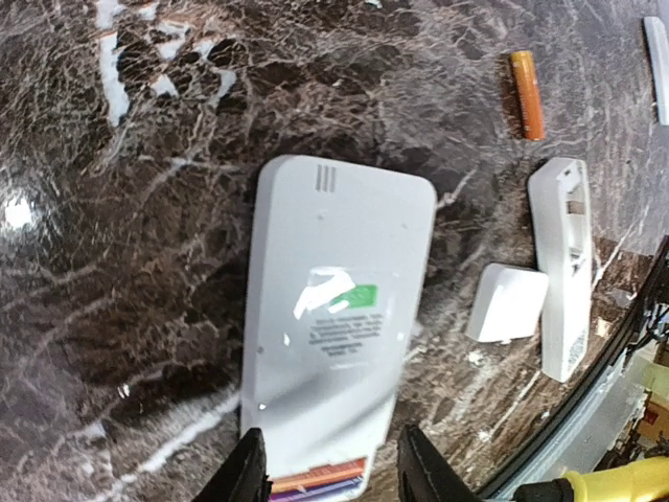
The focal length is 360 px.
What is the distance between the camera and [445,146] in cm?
13.0

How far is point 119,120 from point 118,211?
0.080 feet

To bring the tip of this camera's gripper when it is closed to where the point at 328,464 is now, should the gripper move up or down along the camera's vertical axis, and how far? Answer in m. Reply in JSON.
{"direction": "down", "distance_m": 0.025}

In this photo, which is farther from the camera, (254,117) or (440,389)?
(440,389)

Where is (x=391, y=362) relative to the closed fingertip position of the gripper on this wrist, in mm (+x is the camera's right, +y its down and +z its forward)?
(20, -17, 24)

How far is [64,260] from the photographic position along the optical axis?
80 millimetres

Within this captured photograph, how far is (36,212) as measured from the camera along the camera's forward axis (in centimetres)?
7.4

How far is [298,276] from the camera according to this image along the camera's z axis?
0.09m

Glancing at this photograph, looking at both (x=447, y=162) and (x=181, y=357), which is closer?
(x=181, y=357)

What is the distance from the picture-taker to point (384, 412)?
0.12 meters

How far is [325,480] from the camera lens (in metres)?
0.12

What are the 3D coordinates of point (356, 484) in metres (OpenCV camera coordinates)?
(0.013, 0.099, 0.130)

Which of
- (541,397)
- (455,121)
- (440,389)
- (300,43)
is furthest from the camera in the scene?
(541,397)

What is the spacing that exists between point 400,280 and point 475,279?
6.3 cm

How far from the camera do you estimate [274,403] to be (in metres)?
0.10

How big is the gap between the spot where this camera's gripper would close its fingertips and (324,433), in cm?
2.1

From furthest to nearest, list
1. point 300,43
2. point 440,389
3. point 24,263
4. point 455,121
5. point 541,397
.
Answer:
1. point 541,397
2. point 440,389
3. point 455,121
4. point 300,43
5. point 24,263

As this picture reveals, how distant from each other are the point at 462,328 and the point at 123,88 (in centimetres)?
16.3

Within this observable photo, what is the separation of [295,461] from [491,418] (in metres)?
0.15

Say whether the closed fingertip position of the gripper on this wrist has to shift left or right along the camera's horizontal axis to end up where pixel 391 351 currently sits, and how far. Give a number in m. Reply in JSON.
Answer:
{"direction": "right", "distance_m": 0.019}

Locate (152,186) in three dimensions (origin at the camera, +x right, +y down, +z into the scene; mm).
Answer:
(-47, -18, 88)

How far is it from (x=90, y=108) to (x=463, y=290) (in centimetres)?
15.5

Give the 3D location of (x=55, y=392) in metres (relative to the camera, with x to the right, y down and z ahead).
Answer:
(-0.084, 0.044, 0.084)

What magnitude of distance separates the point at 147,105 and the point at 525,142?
16.3 centimetres

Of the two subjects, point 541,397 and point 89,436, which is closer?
point 89,436

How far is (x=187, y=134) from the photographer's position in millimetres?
89

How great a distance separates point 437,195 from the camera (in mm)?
132
